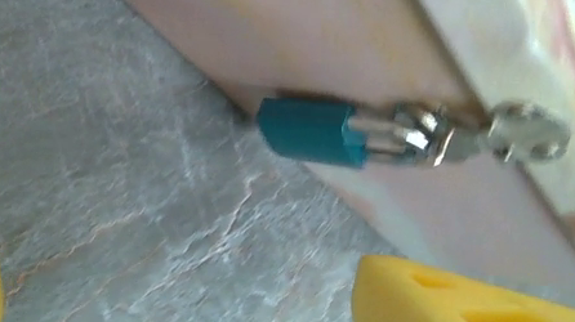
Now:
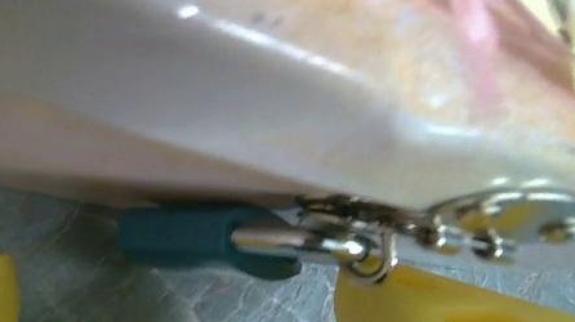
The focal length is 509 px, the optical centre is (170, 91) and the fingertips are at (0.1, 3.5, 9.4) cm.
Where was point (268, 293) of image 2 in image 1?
[292, 199]
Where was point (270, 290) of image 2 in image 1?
[293, 198]
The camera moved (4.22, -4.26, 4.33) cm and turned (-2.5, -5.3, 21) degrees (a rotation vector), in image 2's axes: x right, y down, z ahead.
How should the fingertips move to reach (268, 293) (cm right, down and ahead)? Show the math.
Same point in image 1: (292, 199)
Lens distortion: small
With the camera's turn undone = (292, 199) rotated by (2.5, 5.3, -21) degrees = (369, 119)
Shift in y = 119 - 293 = -174 px
Pixels from centre = 119 - 91 = 28 px
Depth = (focal length * move down - pixels from centre * move ahead) / shift = (509 * (-4.26) - 28 * 4.33) / (-174) = (-2168.34 - 121.24) / (-174) = -2289.58 / (-174) = 13.2 cm
Right of the camera = (x - centre x) * depth / focal length = (268 - 170) * 13.2 / 509 = 2.5 cm
Down from the camera = (y - centre y) * depth / focal length = (293 - 91) * 13.2 / 509 = 5.2 cm
Offset = (right, down, depth) - fingertips = (2.5, 5.2, 13.2) - (0.1, 3.5, 9.4) = (2.4, 1.7, 3.8) cm
Between the fingers? no
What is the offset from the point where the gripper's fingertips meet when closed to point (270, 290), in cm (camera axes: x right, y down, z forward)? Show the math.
Same point in image 1: (293, 198)
Lens distortion: small
With the camera's turn undone = (293, 198) rotated by (2.5, 5.3, -21) degrees = (369, 117)
Shift in y = 117 - 290 = -173 px
Pixels from centre = 117 - 91 = 26 px
Depth = (focal length * move down - pixels from centre * move ahead) / shift = (509 * (-4.26) - 26 * 4.33) / (-173) = (-2168.34 - 112.58) / (-173) = -2280.92 / (-173) = 13.2 cm
Right of the camera = (x - centre x) * depth / focal length = (270 - 170) * 13.2 / 509 = 2.6 cm
Down from the camera = (y - centre y) * depth / focal length = (290 - 91) * 13.2 / 509 = 5.2 cm
Offset = (right, down, depth) - fingertips = (2.6, 5.2, 13.2) - (0.1, 3.5, 9.4) = (2.5, 1.7, 3.8) cm
Between the fingers? no
